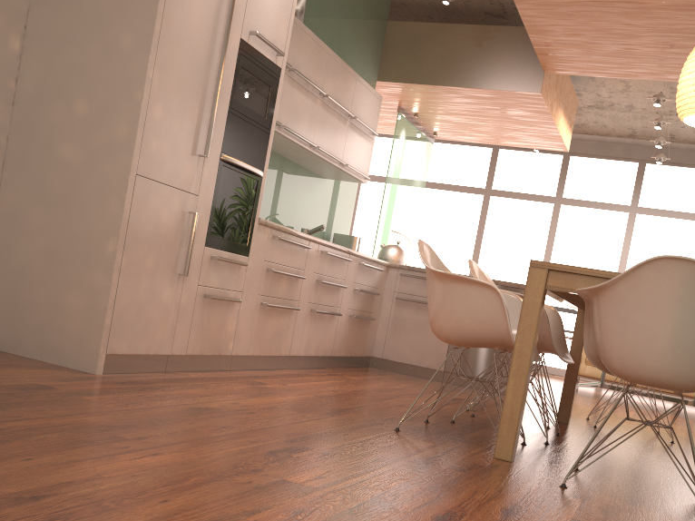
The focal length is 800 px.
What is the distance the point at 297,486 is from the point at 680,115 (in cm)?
313

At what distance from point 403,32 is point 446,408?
4.33 meters

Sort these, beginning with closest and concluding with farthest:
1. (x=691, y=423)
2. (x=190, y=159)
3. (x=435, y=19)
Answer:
(x=190, y=159)
(x=691, y=423)
(x=435, y=19)

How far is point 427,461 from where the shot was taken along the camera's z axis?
283 centimetres

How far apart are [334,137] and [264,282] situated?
5.85 feet

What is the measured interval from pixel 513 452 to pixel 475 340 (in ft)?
1.72

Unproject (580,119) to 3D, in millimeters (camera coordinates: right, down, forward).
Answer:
(3045, -1832, 10657)

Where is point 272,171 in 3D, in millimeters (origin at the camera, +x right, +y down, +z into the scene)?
(-566, -671, 6172)

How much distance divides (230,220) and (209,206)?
239mm

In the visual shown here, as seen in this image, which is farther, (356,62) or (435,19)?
(435,19)

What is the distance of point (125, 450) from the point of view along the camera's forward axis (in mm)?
2187

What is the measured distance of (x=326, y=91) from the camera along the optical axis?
5949 millimetres

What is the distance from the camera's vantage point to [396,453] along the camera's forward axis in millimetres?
2883

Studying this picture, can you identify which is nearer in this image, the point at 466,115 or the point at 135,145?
the point at 135,145

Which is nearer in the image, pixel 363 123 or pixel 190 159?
pixel 190 159

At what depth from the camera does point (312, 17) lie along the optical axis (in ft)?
21.1

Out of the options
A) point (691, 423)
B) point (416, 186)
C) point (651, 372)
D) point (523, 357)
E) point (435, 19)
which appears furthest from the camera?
point (416, 186)

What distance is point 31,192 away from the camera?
3751 millimetres

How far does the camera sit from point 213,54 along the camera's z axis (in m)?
4.02

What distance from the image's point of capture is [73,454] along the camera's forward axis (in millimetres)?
2048

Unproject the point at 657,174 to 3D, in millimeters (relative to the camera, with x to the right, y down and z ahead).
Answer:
(4193, -1151, 10941)

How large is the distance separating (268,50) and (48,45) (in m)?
1.17

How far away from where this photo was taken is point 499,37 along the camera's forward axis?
7394 millimetres
